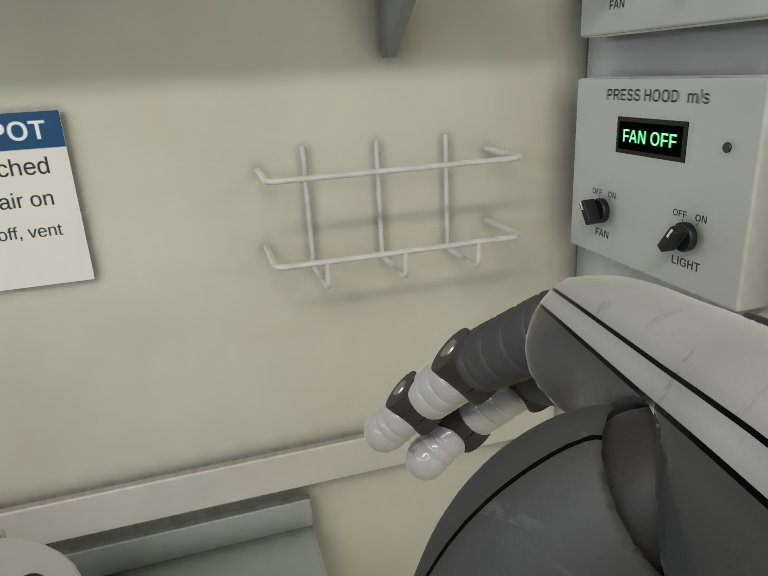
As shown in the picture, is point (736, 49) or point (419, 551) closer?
point (736, 49)

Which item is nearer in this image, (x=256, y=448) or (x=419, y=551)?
(x=256, y=448)

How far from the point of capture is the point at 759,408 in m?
0.066

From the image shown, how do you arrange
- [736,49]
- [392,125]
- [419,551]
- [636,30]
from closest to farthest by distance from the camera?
[736,49] → [636,30] → [392,125] → [419,551]

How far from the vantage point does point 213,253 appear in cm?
64.2

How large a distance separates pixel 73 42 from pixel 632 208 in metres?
0.537

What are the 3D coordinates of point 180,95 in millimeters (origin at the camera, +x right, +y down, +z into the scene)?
(-193, -182, 588)

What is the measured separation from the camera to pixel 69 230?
0.590 m

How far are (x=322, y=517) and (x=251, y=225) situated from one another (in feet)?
1.257

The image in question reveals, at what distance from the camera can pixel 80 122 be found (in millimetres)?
571

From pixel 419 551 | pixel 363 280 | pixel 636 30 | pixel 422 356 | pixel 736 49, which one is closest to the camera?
pixel 736 49

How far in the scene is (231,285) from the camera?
65.7 cm

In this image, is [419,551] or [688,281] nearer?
[688,281]

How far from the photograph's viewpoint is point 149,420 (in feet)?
2.219

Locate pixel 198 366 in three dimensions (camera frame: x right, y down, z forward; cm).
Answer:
(-20.1, 8.5, 67.4)

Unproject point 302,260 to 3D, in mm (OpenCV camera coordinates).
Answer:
(-88, -30, 672)

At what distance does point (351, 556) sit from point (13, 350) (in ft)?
1.565

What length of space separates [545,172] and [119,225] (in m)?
0.468

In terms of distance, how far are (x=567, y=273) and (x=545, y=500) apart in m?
0.727

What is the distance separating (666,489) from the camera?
0.070 meters

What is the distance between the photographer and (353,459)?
29.46 inches

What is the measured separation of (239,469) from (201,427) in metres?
0.065

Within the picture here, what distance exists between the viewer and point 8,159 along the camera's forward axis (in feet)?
1.829
